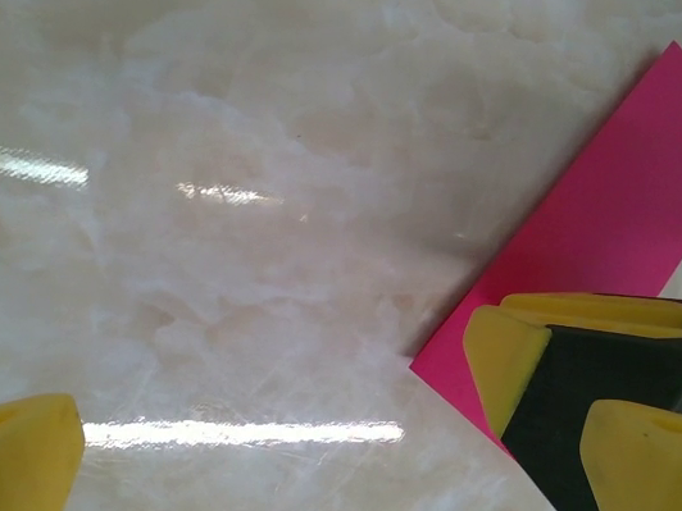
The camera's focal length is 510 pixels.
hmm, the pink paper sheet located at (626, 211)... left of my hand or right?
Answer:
That's right.
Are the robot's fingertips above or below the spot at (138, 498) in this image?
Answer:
In the image, the robot's fingertips are above the spot at (138, 498).
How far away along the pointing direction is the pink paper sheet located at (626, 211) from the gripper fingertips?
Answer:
Roughly 16.1 cm ahead of the tips.
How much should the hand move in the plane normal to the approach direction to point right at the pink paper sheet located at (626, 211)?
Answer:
Go 14.5 cm right and 2.5 cm down.
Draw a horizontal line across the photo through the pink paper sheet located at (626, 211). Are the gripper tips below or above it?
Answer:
In the photo, the gripper tips are below the pink paper sheet located at (626, 211).
